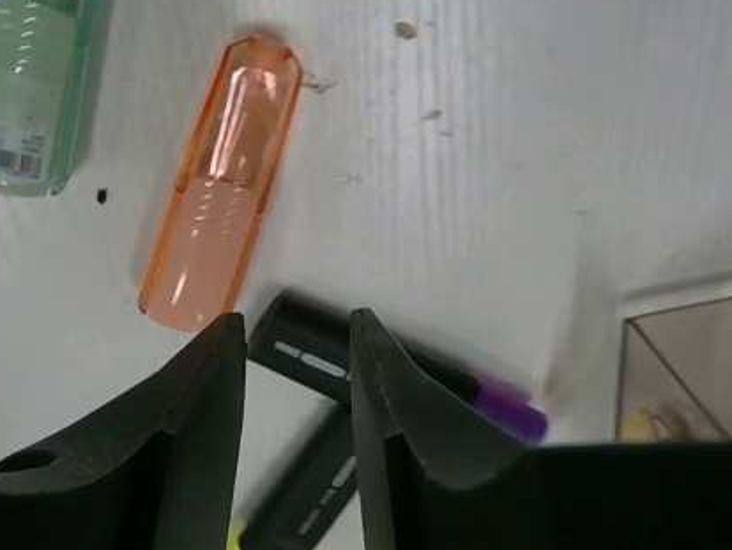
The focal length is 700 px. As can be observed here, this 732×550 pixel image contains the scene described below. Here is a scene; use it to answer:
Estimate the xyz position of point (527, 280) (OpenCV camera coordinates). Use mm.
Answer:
(50, 1, 224)

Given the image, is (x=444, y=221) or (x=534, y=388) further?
(x=534, y=388)

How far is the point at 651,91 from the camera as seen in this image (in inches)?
7.65

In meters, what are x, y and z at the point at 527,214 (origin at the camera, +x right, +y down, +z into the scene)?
(0.048, -0.018, 0.210)

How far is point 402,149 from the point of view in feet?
0.629

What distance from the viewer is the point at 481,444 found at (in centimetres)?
7.9

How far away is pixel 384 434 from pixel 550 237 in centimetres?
14.7

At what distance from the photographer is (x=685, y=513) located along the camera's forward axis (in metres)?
0.033

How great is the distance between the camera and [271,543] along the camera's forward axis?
0.249m

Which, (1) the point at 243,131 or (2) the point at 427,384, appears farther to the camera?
(1) the point at 243,131

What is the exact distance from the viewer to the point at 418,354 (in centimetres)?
23.0

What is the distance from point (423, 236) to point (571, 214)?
0.149 feet

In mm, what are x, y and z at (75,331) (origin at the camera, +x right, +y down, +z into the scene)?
(-88, 17, 207)

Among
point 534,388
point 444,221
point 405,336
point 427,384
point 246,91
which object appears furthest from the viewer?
point 534,388

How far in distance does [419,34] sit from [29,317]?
5.43 inches

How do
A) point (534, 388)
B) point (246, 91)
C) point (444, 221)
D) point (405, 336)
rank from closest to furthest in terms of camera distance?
1. point (246, 91)
2. point (444, 221)
3. point (405, 336)
4. point (534, 388)

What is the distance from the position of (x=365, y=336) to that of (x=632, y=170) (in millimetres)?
122

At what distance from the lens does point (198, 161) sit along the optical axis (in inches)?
6.77

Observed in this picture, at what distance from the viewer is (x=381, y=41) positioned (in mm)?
174

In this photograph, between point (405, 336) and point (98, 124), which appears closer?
point (98, 124)

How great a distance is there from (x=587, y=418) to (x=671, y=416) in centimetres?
5.0

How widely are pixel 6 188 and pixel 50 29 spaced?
1.63 inches

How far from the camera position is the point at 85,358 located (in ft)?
0.697
